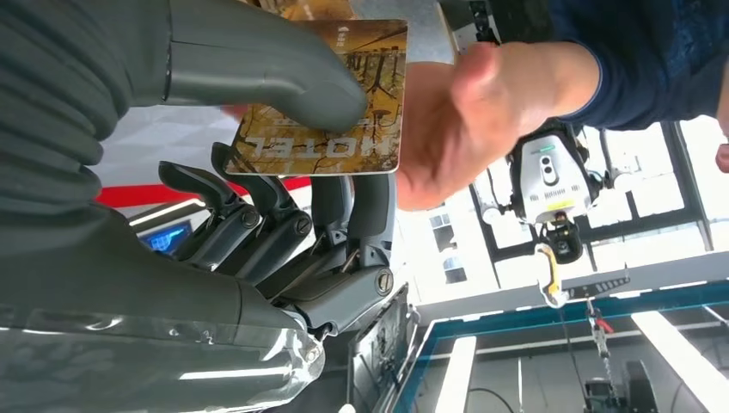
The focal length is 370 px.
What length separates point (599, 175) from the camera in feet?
5.13
